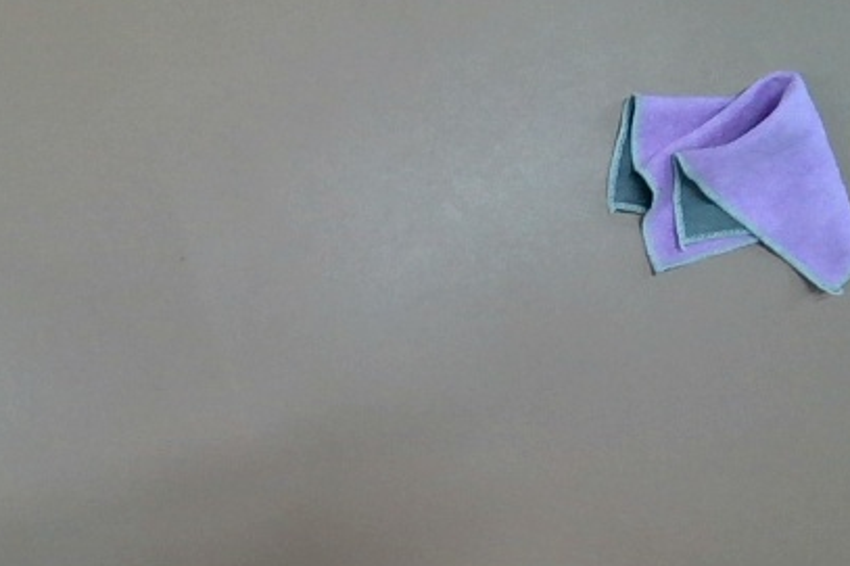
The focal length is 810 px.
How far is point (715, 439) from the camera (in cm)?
61.2
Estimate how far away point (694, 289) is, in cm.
60.3
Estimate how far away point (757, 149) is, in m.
0.575
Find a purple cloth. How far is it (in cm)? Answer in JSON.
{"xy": [723, 174], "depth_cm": 58.3}
